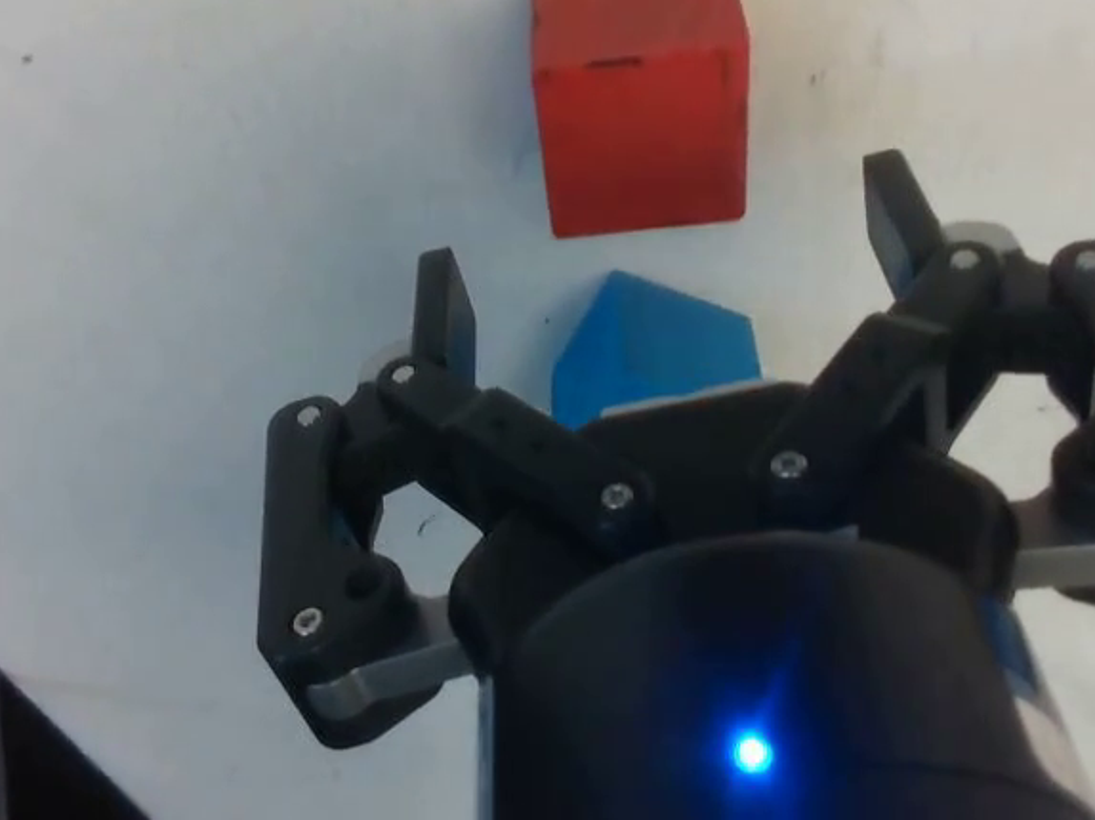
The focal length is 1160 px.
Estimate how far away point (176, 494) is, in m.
0.45
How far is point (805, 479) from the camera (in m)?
0.13
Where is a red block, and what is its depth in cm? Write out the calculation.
Pixel: (640, 86)
Edges: (534, 103), (749, 81)
Span in pixels = √((749 − 534)² + (103 − 81)²) = 216 px
Actual span ≈ 4.8 cm
Distance = focal length × actual span / span in pixels = 1160 × 4.8 / 216 = 25.8 cm
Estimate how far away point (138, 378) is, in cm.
40.4
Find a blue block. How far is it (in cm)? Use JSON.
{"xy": [657, 349], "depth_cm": 34.2}
